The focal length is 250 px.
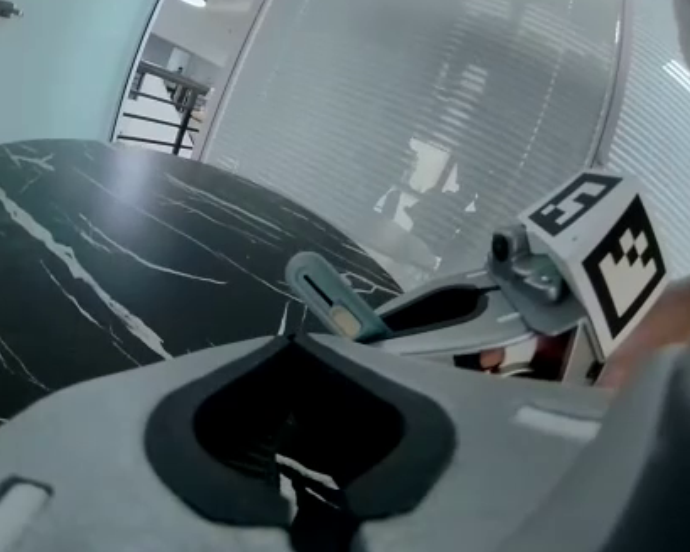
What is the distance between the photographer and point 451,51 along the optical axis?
490 millimetres

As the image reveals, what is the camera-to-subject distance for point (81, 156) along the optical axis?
27.5 centimetres

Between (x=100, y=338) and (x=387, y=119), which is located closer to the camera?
(x=100, y=338)

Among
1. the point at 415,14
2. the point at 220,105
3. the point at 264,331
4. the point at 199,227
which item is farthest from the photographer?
the point at 220,105

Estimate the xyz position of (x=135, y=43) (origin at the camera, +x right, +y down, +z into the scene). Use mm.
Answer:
(-1153, -1282, 734)

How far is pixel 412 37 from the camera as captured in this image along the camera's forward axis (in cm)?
50.0

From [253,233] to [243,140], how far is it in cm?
51.9

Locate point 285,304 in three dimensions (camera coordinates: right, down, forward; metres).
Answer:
(-0.069, 0.036, 0.303)

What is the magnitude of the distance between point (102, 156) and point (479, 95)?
0.876m

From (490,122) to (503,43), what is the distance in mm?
227

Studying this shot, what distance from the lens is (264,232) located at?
432mm

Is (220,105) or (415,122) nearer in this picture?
(415,122)

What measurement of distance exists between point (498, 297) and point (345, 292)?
0.310ft

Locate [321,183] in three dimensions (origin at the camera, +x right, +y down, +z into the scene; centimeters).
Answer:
(-6.2, -26.3, 68.8)

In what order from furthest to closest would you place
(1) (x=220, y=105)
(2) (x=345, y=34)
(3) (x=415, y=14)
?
(1) (x=220, y=105), (2) (x=345, y=34), (3) (x=415, y=14)

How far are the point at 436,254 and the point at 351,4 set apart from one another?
77.2cm

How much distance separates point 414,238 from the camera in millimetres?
663

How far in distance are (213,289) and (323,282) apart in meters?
0.164

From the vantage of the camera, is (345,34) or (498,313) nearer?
(498,313)

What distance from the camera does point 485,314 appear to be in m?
0.145

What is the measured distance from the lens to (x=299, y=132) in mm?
662

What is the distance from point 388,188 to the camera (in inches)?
25.37

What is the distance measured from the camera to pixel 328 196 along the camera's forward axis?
2.279 feet
